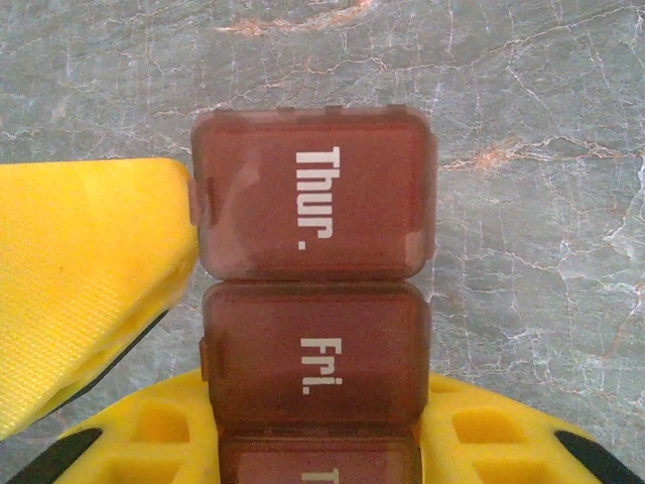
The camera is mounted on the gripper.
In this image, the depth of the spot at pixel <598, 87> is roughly 17.7 centimeters.
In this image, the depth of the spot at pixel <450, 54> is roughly 19.9 centimeters.
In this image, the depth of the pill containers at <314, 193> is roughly 6.5 centimeters.
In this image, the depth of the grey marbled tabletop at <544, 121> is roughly 18.3 centimeters.
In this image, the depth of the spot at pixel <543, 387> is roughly 17.8 centimeters.
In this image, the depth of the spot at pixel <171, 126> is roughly 25.7 centimeters.
